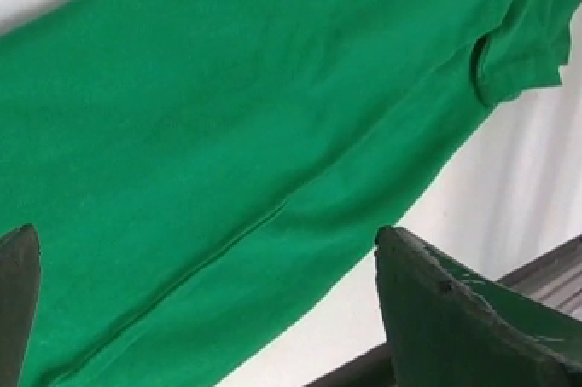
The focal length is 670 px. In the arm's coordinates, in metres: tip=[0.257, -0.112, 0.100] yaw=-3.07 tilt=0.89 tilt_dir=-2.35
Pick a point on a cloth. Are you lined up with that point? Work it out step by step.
Cloth: at (222, 89)
Spot straight below the gripper: (11, 150)
Gap right in the image ≈ 0.094 m
Gap up in the image ≈ 0.004 m
Image right, in the arm's axes = (cos(yaw), sin(yaw)) = (cos(-3.07), sin(-3.07)) = (-0.997, -0.072)
Image up, in the arm's axes = (-sin(yaw), cos(yaw)) = (0.072, -0.997)
Move = gap right × image right + gap up × image up = 0.094 × (-0.997, -0.072) + 0.004 × (0.072, -0.997) = (-0.093, -0.011) m
Goal = tip + move = (0.257, -0.112) + (-0.093, -0.011) = (0.164, -0.123) m
Length of the move = √((-0.093)² + (-0.011)²) = 0.094 m
Lined up (within 0.02 m)? 0.094 ≥ 0.02, so no
